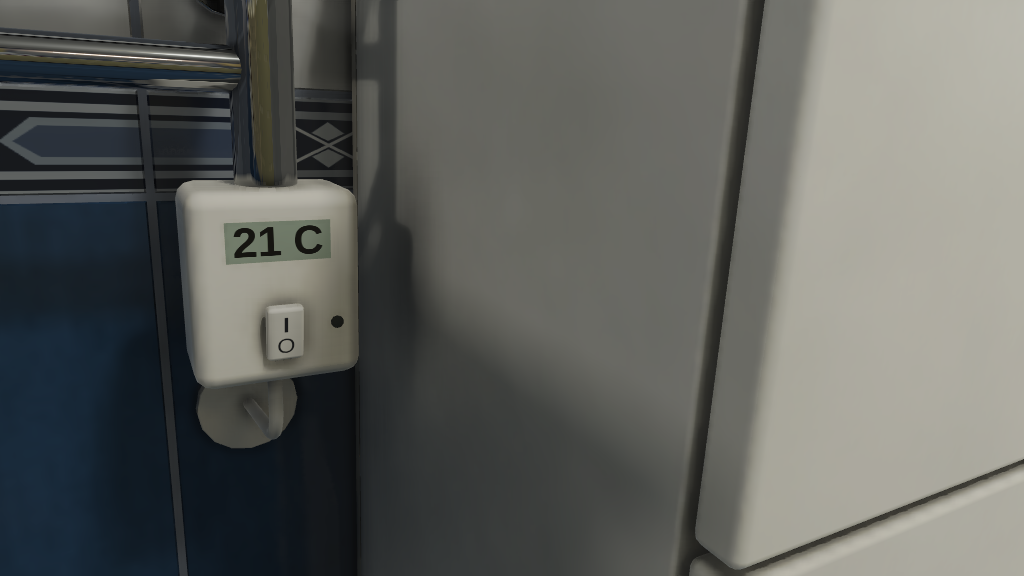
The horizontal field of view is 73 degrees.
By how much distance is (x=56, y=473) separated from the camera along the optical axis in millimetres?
401

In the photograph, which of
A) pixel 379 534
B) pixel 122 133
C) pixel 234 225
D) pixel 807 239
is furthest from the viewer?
pixel 379 534

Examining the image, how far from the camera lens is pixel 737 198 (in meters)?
0.175

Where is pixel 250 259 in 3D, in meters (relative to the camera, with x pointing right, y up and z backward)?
(-0.114, 0.012, -0.302)

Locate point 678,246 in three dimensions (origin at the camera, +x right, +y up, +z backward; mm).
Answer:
(45, 11, -186)

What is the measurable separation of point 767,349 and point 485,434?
6.33 inches

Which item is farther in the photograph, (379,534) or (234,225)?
(379,534)

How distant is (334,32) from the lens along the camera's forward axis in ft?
1.362

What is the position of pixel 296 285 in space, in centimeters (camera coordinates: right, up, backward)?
(-9.8, 0.1, -31.5)

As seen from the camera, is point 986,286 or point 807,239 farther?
point 986,286

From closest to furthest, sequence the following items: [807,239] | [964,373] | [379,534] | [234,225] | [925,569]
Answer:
[807,239] < [964,373] < [925,569] < [234,225] < [379,534]

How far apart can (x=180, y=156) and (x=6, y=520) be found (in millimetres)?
229

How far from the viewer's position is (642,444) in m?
0.207

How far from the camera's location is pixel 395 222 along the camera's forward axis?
1.242 ft

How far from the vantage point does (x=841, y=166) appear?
161 millimetres

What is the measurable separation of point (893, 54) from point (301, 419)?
40.7 centimetres

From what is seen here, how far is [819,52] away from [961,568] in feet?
0.664

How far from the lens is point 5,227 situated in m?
0.360

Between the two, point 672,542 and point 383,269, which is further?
point 383,269

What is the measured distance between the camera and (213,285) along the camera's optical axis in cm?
29.8

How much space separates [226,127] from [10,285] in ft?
0.458

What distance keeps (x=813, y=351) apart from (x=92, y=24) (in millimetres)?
375

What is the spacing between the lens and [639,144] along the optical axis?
197 mm
